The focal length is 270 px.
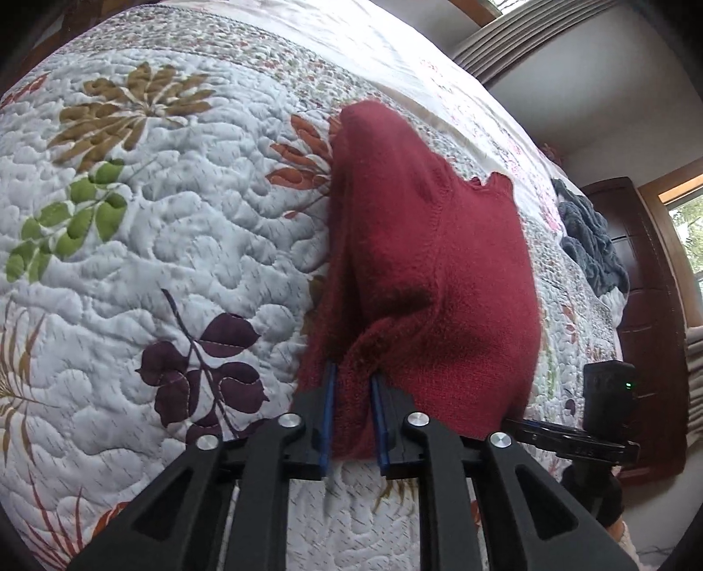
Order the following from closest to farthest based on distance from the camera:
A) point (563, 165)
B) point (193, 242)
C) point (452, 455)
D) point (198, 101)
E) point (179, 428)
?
point (452, 455) → point (179, 428) → point (193, 242) → point (198, 101) → point (563, 165)

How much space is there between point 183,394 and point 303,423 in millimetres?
55

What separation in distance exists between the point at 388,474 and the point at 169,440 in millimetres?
87

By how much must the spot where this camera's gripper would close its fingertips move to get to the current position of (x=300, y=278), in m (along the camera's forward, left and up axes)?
(0.019, 0.028, 0.046)

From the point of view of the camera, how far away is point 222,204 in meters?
0.125

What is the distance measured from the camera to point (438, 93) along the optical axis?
46.3cm

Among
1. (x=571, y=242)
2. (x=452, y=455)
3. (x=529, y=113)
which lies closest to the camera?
(x=452, y=455)

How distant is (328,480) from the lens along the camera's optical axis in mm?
119

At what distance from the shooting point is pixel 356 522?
11.9 cm

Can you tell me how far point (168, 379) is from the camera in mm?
88

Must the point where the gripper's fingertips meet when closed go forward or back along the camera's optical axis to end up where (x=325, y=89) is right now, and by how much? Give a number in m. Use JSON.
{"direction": "forward", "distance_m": 0.105}

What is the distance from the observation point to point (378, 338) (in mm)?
115

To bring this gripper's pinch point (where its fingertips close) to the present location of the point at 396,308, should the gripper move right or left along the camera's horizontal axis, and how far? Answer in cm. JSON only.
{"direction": "right", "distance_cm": 2.1}

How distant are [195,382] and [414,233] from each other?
0.129m

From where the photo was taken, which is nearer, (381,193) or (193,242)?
(193,242)

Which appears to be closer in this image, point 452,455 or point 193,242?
point 452,455

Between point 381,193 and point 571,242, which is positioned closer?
point 381,193

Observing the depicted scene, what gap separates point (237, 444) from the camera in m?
0.070

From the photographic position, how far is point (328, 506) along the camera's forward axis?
11.3 centimetres

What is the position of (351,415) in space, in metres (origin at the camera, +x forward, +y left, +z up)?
(0.112, 0.000, -0.052)

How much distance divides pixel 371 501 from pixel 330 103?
344 millimetres

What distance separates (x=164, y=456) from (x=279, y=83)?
292 millimetres

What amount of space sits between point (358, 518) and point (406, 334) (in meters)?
0.116

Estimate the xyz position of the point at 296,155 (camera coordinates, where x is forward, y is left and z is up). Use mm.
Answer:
(174, 40, 104)

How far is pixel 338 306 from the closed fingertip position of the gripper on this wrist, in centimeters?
3.2

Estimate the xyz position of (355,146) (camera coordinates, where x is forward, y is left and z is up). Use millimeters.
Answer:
(156, -2, 99)

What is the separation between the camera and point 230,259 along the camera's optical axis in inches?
4.76
